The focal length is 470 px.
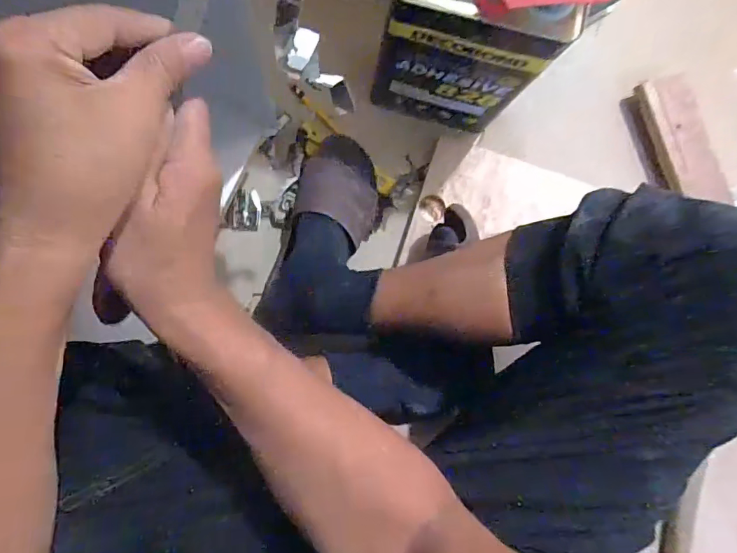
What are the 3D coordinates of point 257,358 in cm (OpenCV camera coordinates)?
(-6.4, 4.6, 27.2)

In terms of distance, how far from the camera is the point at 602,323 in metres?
0.383

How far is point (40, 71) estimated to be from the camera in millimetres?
172

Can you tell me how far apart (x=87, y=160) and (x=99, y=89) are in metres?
0.031

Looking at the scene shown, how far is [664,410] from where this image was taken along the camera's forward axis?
1.177ft

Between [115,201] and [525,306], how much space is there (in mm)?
339

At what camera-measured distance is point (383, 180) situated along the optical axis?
0.609 m

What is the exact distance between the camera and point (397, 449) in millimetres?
298

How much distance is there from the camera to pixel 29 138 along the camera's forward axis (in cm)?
17.5

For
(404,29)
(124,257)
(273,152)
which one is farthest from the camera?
(273,152)

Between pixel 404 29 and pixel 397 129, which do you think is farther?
pixel 397 129

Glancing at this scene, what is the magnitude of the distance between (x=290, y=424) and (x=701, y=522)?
1.973 ft

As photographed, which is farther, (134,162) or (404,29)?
(404,29)

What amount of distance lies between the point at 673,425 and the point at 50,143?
42.0 cm

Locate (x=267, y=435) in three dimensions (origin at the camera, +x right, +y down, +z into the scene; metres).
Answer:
(-0.061, 0.093, 0.282)

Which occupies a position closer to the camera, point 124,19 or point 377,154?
point 124,19

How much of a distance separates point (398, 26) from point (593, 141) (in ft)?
1.236

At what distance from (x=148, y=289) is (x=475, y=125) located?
0.465m

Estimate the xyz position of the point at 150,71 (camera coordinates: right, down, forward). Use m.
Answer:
(-0.103, -0.097, 0.210)

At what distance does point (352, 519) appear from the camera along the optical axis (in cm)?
28.5

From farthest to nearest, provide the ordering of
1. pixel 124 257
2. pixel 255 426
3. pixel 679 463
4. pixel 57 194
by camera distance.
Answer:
pixel 679 463
pixel 255 426
pixel 124 257
pixel 57 194

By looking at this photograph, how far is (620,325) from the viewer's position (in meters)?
0.373

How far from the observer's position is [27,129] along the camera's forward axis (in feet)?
0.571
